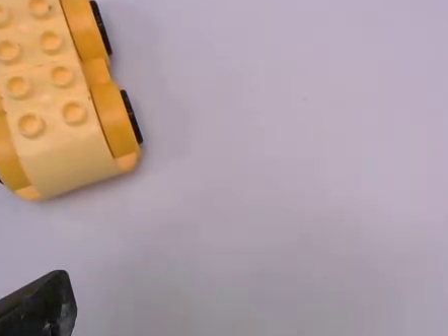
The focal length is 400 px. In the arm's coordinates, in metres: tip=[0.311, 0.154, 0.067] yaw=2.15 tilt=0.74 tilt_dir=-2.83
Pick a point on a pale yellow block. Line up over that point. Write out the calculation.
Pale yellow block: pixel (58, 136)
Where the gripper would land: (218, 271)
Error right in the image ~ -0.067 m
Error up in the image ~ 0.052 m
Image right, in the arm's axes = (cos(yaw), sin(yaw)) = (cos(2.15), sin(2.15)) = (-0.547, 0.837)
Image up, in the arm's axes = (-sin(yaw), cos(yaw)) = (-0.837, -0.547)
Move = error right * image right + error up * image up = -0.067 * (-0.547, 0.837) + 0.052 * (-0.837, -0.547) = (-0.007, -0.085) m
New position = tip + move = (0.311, 0.154) + (-0.007, -0.085) = (0.304, 0.069) m
Distance to move = sqrt((-0.007)**2 + (-0.085)**2) = 0.085 m
Already lined up (within 0.02 m)? 0.085 >= 0.02, so no
